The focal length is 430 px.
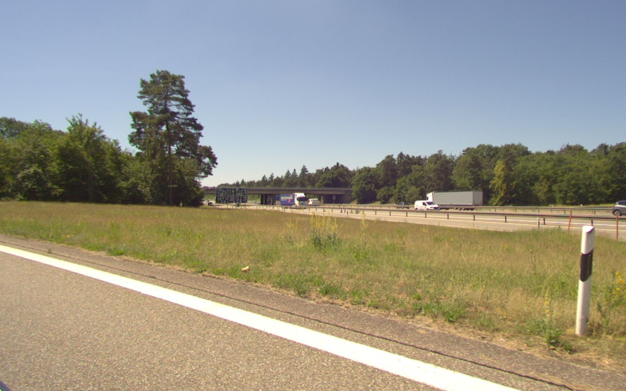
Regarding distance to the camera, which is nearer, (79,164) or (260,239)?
(260,239)

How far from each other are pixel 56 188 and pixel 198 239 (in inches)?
1841

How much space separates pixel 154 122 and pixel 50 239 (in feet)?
145

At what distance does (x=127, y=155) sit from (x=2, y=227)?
4709 cm

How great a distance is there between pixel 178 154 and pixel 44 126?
19763mm

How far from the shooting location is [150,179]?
188 feet

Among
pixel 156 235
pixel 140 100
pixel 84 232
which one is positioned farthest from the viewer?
pixel 140 100

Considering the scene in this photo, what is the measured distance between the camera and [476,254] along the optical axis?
383 inches

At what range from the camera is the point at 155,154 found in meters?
57.7

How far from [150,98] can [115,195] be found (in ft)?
39.9

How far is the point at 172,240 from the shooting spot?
11118 millimetres

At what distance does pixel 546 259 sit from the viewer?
27.3ft

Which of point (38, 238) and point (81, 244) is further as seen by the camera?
point (38, 238)

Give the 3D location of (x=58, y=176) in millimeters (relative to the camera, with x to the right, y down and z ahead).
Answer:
(-30173, -2249, 54077)

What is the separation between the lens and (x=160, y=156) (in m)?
56.1

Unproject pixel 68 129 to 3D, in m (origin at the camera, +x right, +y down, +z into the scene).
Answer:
(-28.68, -7.69, 53.15)

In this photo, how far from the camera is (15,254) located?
9.38 metres

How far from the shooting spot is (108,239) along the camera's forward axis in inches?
450

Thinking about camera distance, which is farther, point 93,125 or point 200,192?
point 200,192

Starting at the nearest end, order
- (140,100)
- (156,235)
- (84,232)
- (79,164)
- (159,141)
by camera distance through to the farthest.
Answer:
(156,235) → (84,232) → (79,164) → (140,100) → (159,141)

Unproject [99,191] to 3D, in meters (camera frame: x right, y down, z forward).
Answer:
(-24.71, -0.52, 52.52)

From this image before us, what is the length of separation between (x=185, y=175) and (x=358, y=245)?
54070 millimetres

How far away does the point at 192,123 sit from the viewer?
57.9 meters
